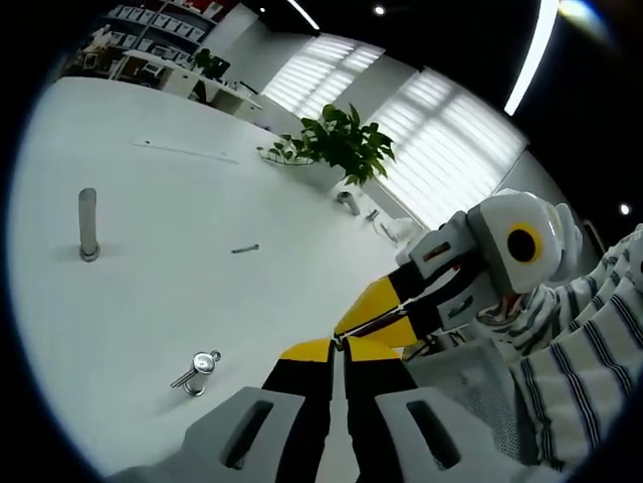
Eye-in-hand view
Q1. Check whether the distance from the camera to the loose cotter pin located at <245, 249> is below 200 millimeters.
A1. Nope

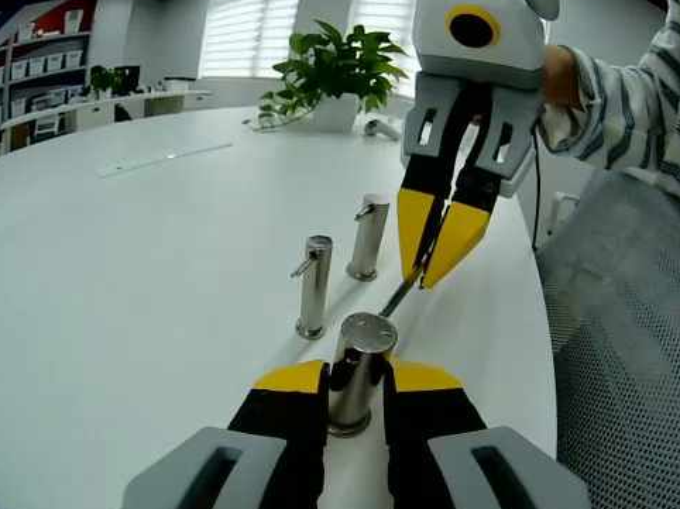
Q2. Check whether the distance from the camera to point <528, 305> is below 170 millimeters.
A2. Nope

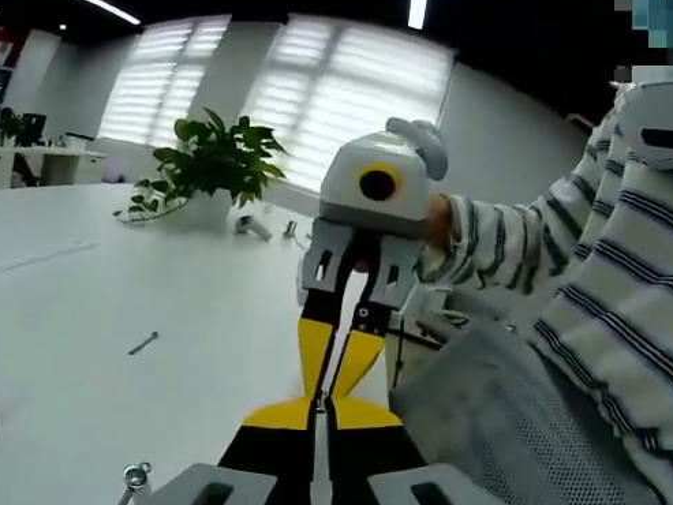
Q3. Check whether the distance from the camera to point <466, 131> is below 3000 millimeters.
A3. Yep

